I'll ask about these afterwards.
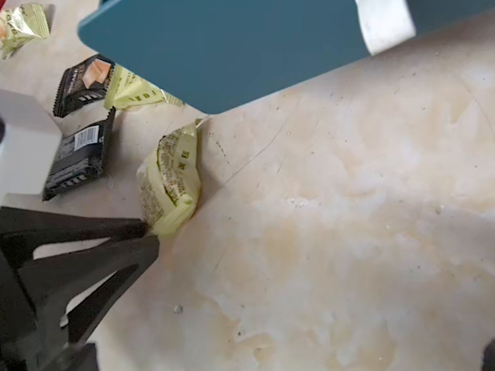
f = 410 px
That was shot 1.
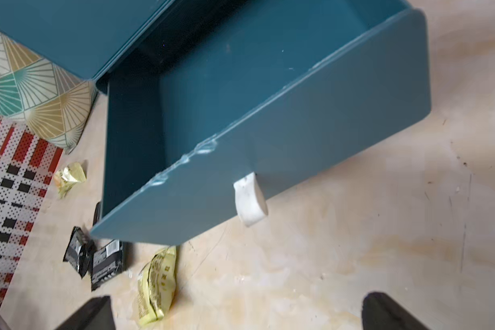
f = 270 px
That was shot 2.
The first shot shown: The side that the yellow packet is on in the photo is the left.
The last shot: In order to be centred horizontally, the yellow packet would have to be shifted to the right.
